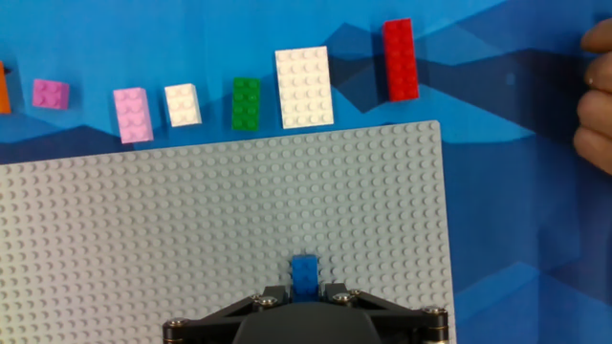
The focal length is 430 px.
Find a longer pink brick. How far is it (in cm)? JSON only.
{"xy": [130, 101], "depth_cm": 26.3}
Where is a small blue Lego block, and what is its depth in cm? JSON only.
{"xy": [304, 262], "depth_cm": 27.2}
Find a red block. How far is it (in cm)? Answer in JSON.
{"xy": [400, 57], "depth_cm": 26.3}
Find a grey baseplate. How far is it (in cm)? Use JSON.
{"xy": [149, 234], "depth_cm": 28.1}
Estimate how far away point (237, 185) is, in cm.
27.9
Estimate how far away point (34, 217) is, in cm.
27.7
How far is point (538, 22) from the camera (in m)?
0.274
